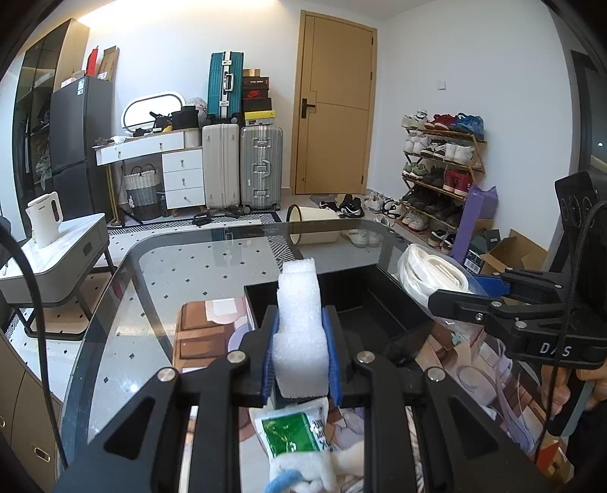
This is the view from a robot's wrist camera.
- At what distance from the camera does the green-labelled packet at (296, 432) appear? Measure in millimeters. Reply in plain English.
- The green-labelled packet at (296, 432) is at a depth of 155 mm.
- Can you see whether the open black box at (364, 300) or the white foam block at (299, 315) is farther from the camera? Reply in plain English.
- Out of the open black box at (364, 300) and the white foam block at (299, 315), the one further from the camera is the open black box.
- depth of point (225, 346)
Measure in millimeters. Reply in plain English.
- Along the camera's viewing axis, point (225, 346) is 251 mm out.
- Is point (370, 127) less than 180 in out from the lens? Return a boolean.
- True
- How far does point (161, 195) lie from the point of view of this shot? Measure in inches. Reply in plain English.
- Point (161, 195) sits 66.8 in from the camera.
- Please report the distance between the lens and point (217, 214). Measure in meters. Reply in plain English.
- In this image, the depth of point (217, 214) is roughly 1.847 m.
